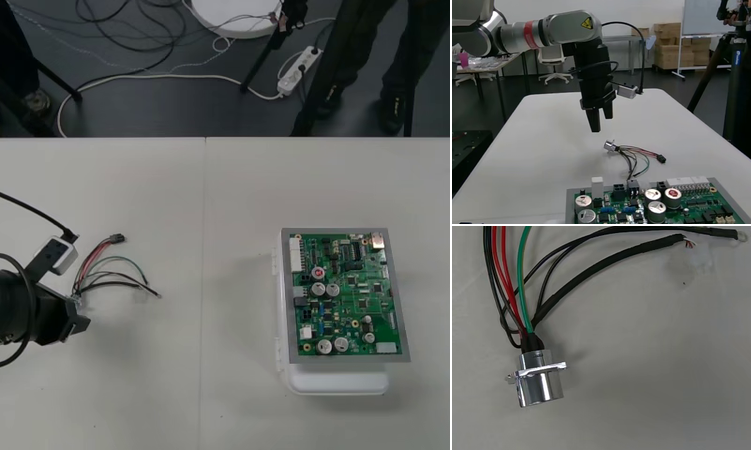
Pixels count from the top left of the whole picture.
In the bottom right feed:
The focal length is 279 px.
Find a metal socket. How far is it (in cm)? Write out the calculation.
Position in the image: (537, 382)
Edge pixels: (533, 351), (544, 402)
Span in the image = √((544 − 533)² + (402 − 351)²) = 52 px
Physical span ≈ 2.9 cm
Depth = focal length × physical span ÷ span in the image = 279 × 2.9 ÷ 52 = 15.6 cm
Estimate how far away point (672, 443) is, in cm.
19.1
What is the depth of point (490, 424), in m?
0.187
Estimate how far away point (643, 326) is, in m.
0.174
